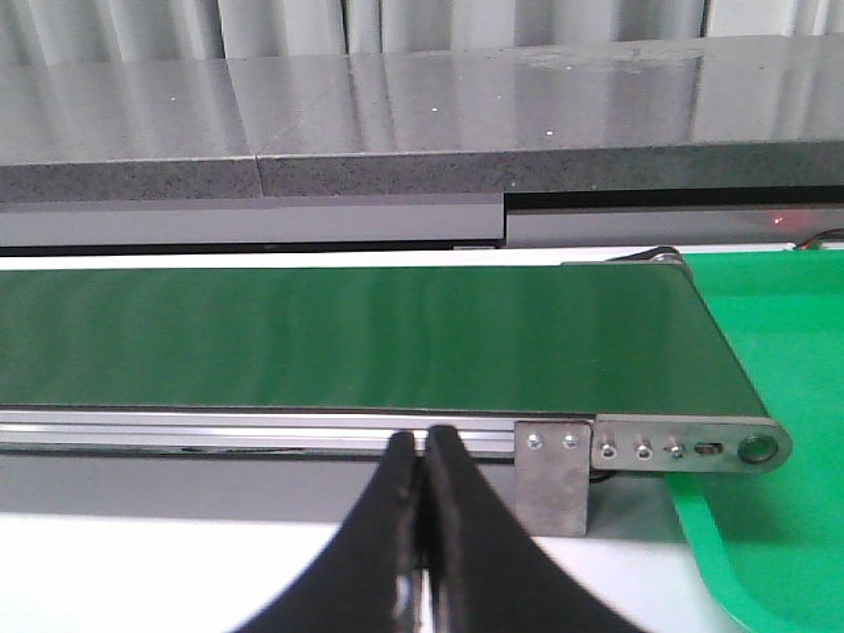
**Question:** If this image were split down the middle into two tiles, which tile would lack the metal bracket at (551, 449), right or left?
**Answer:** Left.

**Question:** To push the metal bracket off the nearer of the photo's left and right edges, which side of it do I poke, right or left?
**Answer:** Left.

